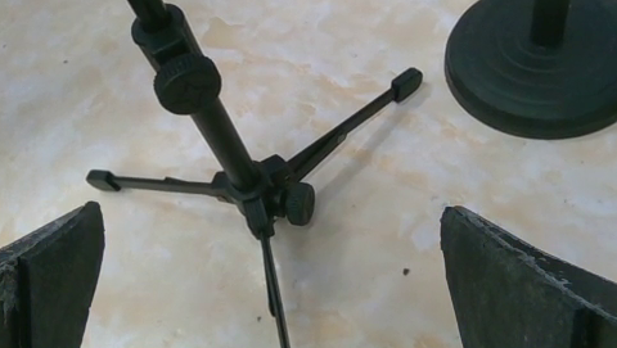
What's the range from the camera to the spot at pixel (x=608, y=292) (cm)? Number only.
9.4
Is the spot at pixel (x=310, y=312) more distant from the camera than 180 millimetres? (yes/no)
yes
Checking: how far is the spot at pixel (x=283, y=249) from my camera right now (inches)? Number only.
12.0
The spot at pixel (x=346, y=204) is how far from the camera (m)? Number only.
0.310
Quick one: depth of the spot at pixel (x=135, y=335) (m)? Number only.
0.299
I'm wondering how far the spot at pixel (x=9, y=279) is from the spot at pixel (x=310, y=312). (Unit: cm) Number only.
20.2
